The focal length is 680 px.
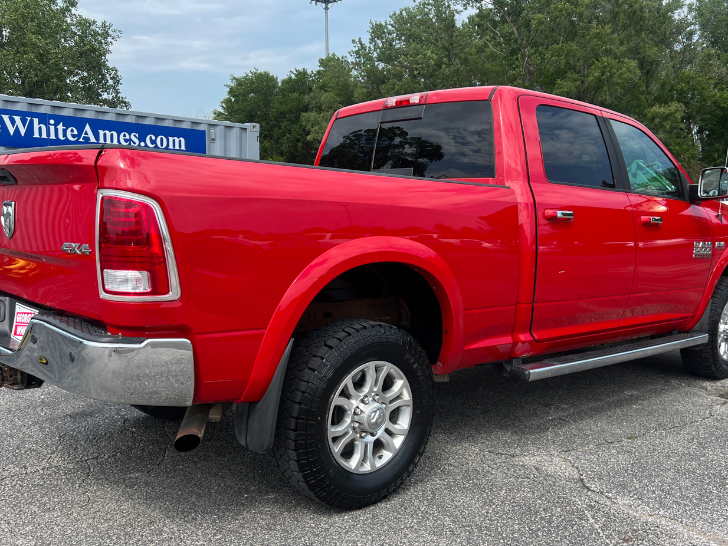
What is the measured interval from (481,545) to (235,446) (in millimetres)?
1588

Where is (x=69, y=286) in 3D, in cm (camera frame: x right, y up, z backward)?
(-110, -5, -261)

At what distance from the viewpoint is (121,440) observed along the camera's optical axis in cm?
379

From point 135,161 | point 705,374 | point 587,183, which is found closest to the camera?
point 135,161

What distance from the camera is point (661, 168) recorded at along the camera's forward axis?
4.60 metres

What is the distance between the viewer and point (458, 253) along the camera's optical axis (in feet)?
10.5

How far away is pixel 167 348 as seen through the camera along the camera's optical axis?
7.90ft

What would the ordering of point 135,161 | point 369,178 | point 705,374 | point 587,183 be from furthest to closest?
point 705,374 > point 587,183 > point 369,178 > point 135,161

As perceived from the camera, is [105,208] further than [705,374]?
No

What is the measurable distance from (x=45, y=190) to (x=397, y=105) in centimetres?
217

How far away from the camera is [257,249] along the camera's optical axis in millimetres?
2559

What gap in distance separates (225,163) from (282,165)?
0.78 feet

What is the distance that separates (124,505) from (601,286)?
110 inches

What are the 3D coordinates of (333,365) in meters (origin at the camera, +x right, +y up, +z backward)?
(-0.12, -0.38, -2.76)

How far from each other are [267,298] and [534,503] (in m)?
1.52

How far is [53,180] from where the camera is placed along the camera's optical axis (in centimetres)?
262

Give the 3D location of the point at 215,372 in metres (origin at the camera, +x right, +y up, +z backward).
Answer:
(-0.55, -0.37, -2.54)

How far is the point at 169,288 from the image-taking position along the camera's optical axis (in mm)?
2380

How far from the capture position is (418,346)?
3.13m

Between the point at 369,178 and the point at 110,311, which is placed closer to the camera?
the point at 110,311

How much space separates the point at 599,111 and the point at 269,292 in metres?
2.68

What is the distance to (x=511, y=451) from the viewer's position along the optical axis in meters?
3.65
